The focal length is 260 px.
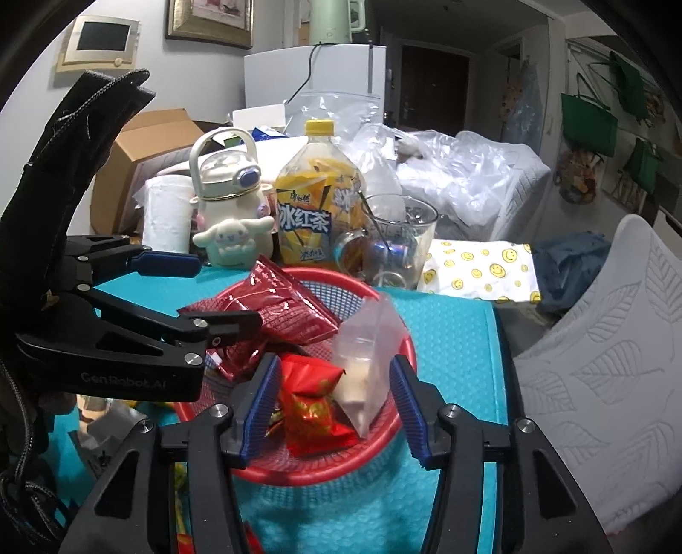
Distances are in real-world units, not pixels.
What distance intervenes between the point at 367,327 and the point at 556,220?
1.926 meters

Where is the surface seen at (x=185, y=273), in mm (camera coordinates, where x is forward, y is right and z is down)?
(181, -117, -14)

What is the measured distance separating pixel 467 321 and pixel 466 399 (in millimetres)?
90

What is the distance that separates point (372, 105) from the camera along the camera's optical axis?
0.435 metres

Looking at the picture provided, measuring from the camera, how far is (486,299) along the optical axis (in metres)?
0.277

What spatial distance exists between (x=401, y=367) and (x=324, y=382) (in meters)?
0.063

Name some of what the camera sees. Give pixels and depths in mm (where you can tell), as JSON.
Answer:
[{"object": "clear bag", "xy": [366, 366]}, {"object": "bright red snack", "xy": [315, 405], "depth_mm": 151}, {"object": "red basket", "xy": [383, 444], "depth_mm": 131}]

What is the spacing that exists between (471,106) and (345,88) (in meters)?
3.018

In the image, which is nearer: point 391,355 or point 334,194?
point 391,355

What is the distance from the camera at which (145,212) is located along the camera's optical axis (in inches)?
11.95

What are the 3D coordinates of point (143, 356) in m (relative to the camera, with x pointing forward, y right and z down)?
(0.073, -0.068, 0.023)

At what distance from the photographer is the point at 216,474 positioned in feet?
0.155

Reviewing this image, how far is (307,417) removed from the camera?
0.149 meters

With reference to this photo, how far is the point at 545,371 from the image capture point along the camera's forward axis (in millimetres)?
334

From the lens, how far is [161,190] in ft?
0.951

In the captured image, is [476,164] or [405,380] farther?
[476,164]

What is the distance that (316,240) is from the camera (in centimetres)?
28.6

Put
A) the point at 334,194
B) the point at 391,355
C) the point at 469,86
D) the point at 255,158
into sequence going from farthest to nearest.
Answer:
the point at 469,86 → the point at 255,158 → the point at 334,194 → the point at 391,355
